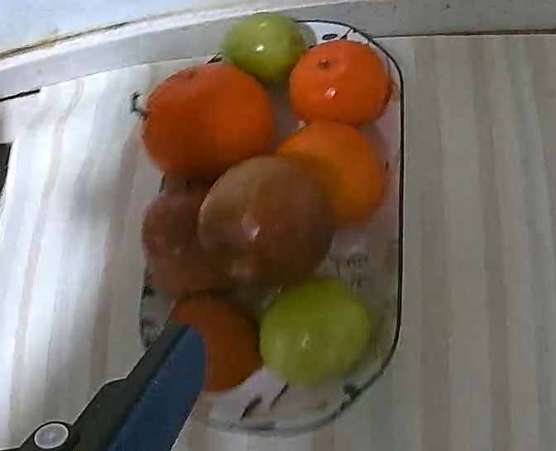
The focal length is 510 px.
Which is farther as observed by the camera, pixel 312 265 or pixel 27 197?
pixel 27 197

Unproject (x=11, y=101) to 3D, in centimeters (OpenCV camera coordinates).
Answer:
(-28.6, -11.9, 47.2)

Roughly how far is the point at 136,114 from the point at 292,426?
0.896ft

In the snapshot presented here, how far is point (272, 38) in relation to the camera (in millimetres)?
316

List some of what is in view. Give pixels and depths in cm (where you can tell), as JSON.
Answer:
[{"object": "oval glass plate", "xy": [280, 422]}, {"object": "red-brown apple", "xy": [265, 230], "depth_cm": 23.0}]

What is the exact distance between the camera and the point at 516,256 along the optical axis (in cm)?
28.0

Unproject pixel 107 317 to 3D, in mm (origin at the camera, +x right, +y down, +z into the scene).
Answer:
(-123, 66, 348)

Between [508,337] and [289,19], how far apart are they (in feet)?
0.804

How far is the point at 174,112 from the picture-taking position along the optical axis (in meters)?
0.286

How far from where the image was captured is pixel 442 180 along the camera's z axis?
311mm

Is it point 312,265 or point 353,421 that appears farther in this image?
point 353,421

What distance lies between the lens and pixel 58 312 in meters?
0.362

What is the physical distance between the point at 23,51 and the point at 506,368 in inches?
18.71

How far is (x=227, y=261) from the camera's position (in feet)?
0.795

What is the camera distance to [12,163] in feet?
1.419

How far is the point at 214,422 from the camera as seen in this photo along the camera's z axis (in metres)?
0.301

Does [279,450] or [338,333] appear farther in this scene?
[279,450]

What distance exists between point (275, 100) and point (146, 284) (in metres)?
0.146
